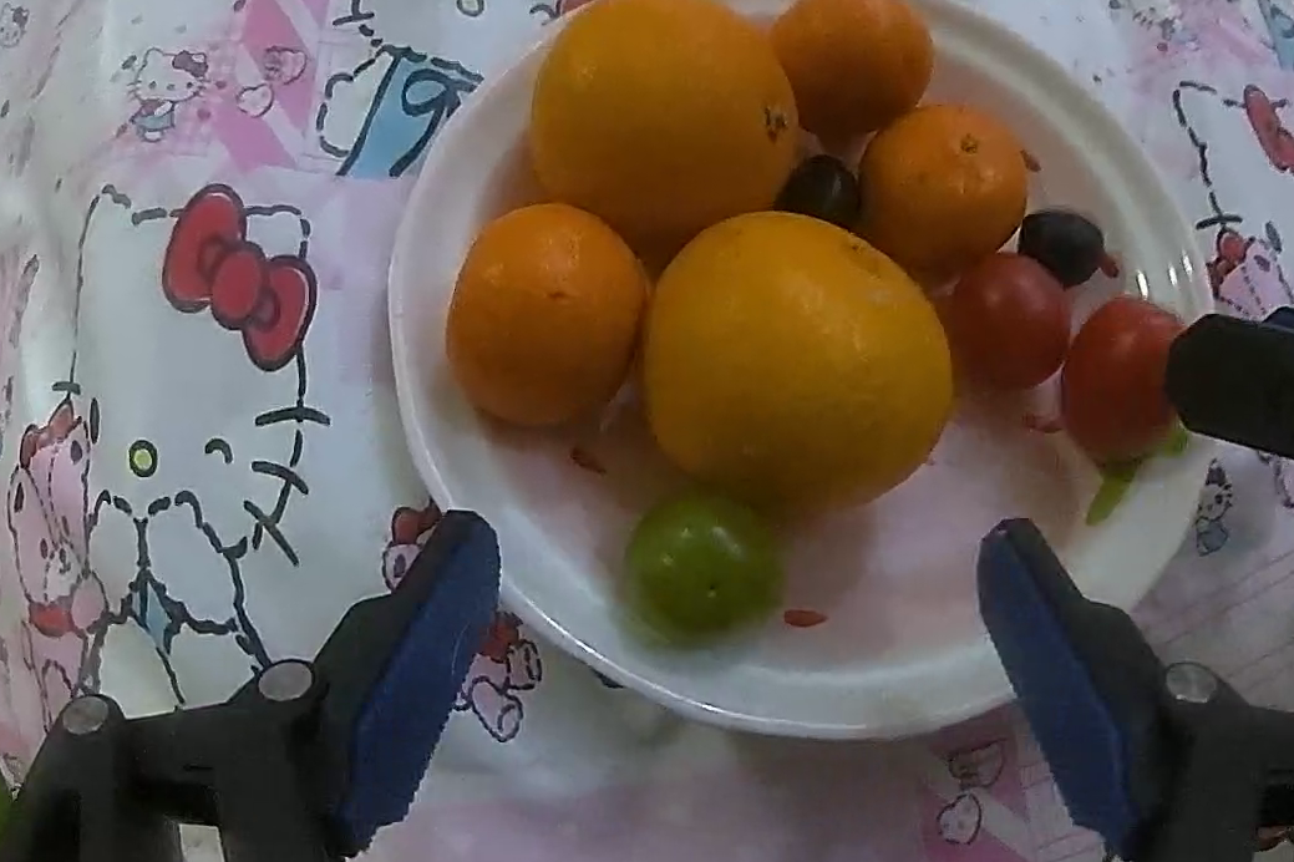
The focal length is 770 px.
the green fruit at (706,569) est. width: 28 mm
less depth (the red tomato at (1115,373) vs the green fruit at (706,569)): the green fruit
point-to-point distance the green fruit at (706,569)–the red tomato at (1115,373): 98 mm
